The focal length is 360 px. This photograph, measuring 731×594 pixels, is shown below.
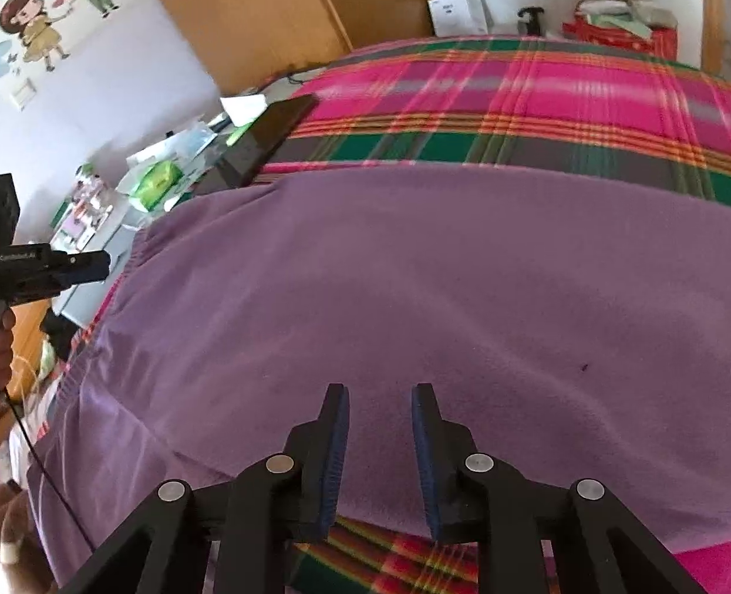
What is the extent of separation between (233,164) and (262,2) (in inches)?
35.36

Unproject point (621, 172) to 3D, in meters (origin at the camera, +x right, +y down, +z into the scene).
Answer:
(0.158, -0.078, 0.174)

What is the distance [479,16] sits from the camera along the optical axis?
0.925m

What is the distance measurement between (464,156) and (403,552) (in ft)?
0.766

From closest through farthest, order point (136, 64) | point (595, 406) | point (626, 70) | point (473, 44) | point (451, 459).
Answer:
1. point (451, 459)
2. point (595, 406)
3. point (626, 70)
4. point (473, 44)
5. point (136, 64)

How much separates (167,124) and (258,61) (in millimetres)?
522

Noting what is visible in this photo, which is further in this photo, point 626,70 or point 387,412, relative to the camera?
point 626,70

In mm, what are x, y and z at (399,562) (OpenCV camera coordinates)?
(12, 106, 117)

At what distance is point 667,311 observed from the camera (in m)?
0.119

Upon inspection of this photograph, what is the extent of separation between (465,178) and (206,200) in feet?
0.733

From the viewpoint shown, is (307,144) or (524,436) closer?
(524,436)

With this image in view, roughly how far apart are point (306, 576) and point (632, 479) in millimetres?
139

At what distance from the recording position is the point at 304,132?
33.2cm

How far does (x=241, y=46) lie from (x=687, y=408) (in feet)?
4.720

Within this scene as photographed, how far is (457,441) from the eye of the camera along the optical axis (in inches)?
3.52

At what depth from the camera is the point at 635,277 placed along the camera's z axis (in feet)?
0.443

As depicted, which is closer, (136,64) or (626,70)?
(626,70)

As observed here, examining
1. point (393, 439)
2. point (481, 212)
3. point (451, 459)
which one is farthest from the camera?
point (481, 212)

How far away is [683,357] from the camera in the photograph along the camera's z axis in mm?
105

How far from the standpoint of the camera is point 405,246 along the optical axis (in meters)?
0.196

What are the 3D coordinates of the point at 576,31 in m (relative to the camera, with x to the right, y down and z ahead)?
(0.592, -0.768, 0.696)

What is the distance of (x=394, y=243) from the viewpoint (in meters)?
0.200

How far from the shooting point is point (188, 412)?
184 millimetres
